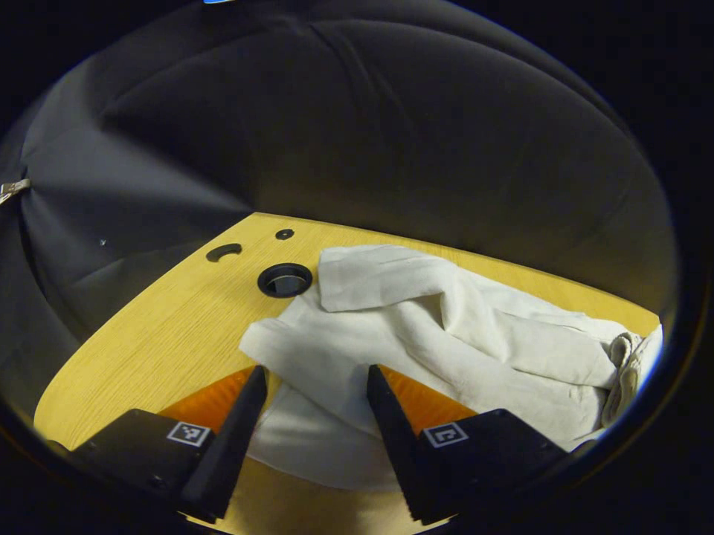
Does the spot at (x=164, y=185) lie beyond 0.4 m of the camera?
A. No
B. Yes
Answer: A.
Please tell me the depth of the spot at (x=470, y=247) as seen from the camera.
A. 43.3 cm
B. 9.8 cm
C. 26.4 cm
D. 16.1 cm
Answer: C.
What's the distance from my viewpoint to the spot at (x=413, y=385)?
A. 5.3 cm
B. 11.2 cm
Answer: B.
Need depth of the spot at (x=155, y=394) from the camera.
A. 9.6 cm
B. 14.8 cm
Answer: A.
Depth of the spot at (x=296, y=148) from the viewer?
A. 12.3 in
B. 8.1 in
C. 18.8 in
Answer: B.
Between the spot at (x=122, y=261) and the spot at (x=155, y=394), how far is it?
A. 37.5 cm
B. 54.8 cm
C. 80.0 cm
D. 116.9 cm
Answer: A.
